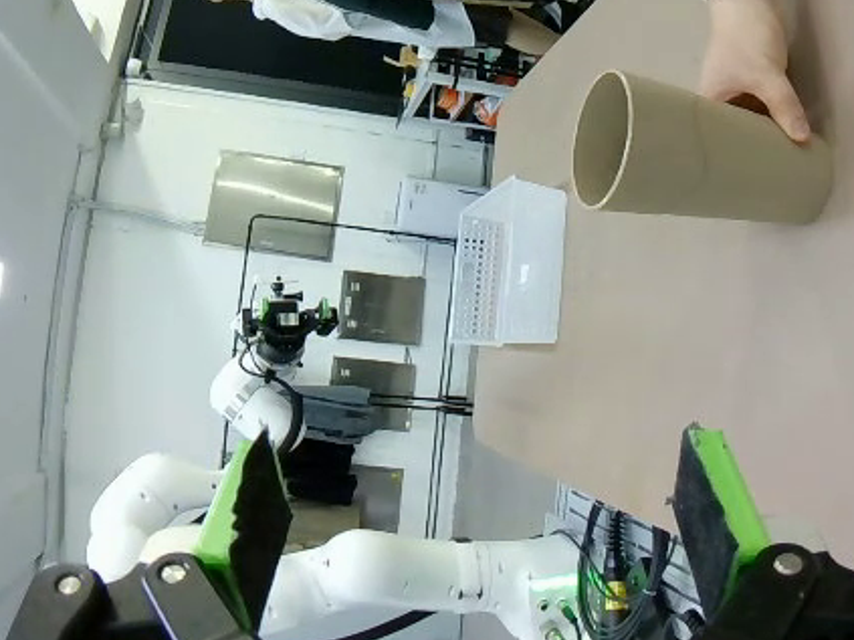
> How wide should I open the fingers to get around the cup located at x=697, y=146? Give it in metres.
0.071 metres.
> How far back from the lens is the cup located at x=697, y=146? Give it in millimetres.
405 millimetres.
